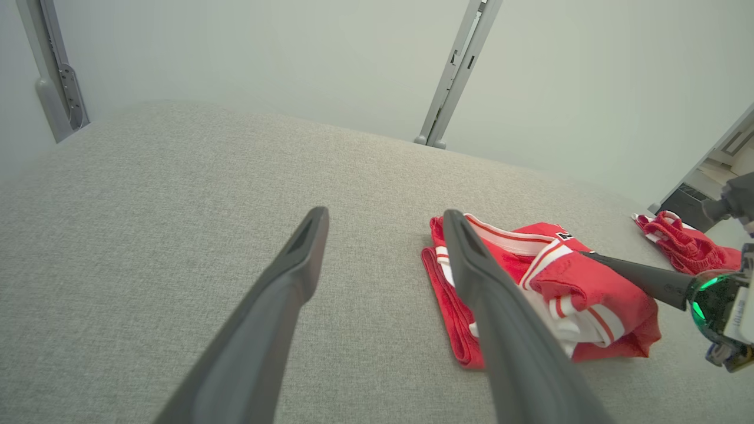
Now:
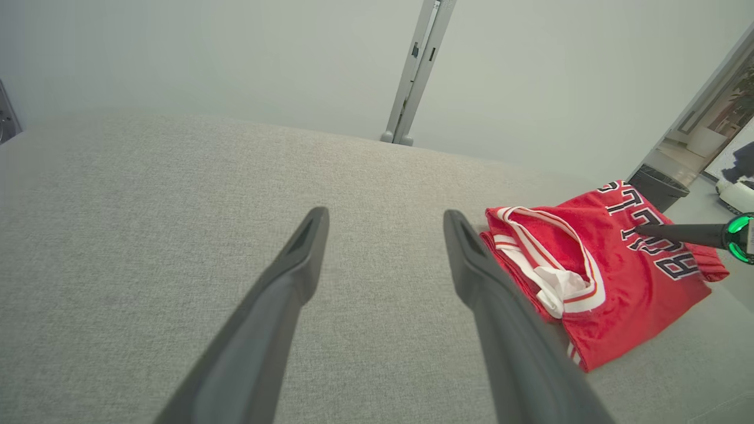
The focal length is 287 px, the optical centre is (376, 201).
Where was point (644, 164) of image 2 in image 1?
[684, 183]
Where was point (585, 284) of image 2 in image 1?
moved
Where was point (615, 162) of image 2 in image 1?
[654, 178]
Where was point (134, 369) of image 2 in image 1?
[214, 322]
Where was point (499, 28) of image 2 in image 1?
[540, 39]
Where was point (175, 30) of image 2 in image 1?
[232, 32]
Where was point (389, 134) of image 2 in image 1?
[422, 138]
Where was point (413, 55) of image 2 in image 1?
[452, 63]
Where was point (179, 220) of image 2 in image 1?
[246, 201]
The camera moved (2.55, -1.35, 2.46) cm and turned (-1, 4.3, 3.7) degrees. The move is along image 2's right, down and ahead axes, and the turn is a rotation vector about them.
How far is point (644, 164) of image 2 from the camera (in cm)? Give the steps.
In image 1: (684, 183)
Lens distortion: too large to triangulate
Depth ≈ 116.0 cm
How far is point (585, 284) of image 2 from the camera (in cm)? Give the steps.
In image 1: it moved, so can't triangulate
Depth ≈ 28.5 cm
